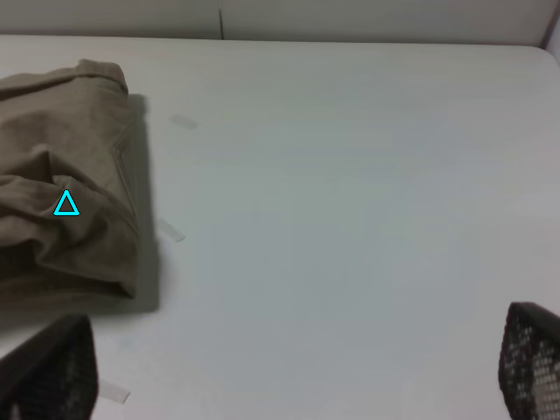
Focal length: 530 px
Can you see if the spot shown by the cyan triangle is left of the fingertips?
yes
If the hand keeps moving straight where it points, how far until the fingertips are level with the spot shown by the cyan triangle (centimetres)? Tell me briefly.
It's 24.6cm.
